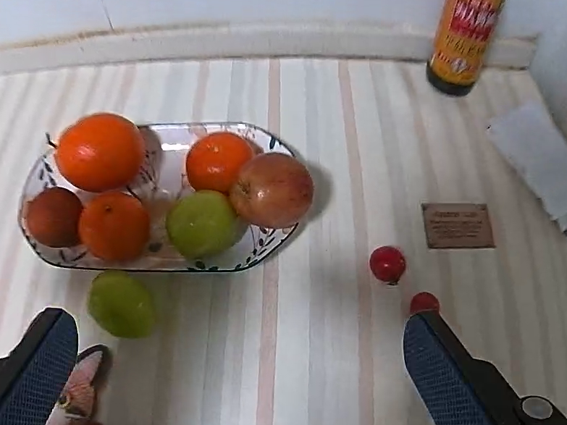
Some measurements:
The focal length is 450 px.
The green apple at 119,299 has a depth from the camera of 33.0 cm.
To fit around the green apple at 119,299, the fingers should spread 5.2 cm.
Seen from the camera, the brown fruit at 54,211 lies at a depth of 36.7 cm.
